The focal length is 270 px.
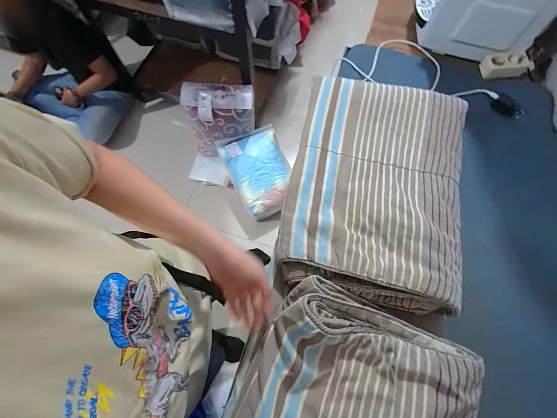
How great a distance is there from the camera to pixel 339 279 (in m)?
0.474

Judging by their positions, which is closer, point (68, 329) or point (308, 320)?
point (68, 329)

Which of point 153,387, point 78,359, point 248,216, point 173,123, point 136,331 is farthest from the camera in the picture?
point 173,123

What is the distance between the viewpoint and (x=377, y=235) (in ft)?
1.667

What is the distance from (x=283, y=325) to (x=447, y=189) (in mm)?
424

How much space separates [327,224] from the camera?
500mm

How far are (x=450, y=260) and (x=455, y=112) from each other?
13.84 inches

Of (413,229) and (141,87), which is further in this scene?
(141,87)

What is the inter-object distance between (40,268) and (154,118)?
1851 millimetres

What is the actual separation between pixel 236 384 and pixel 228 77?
1676 millimetres

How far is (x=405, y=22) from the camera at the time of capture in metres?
0.944

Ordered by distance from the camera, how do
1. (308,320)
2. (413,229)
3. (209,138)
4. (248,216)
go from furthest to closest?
1. (248,216)
2. (209,138)
3. (413,229)
4. (308,320)

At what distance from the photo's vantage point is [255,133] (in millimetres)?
1406

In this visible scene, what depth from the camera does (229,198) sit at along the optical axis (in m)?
1.510

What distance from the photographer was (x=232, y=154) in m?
1.358

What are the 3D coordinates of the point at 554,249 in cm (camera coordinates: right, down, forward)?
(60.9, 8.9, 58.7)

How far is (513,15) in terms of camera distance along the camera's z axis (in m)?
0.694

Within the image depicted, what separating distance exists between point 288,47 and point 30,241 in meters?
1.687

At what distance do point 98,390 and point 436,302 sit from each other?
0.472 meters

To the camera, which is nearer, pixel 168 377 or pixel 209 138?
pixel 168 377

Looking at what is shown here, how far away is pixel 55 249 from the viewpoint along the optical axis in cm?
19.9

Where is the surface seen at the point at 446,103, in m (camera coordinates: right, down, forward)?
(0.387, -0.244, 0.615)

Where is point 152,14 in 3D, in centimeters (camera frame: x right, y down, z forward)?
(-53.8, -82.9, 113.4)
